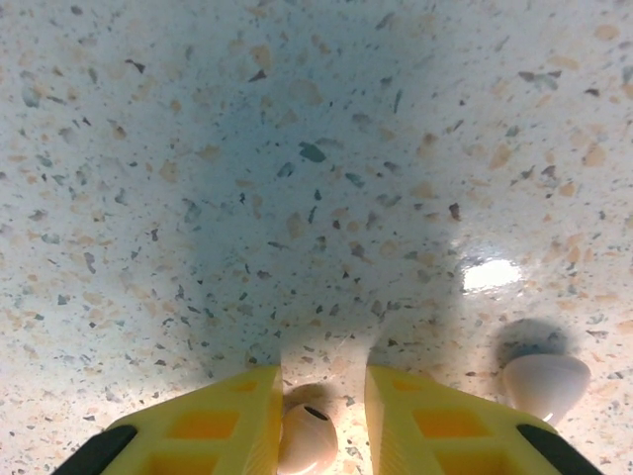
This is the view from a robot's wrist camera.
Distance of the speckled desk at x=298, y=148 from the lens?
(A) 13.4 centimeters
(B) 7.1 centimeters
(B)
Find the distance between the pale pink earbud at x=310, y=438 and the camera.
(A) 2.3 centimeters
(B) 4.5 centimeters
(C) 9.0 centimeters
(C)
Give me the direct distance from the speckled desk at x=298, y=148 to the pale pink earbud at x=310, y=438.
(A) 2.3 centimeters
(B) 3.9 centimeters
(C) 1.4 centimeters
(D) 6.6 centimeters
(D)
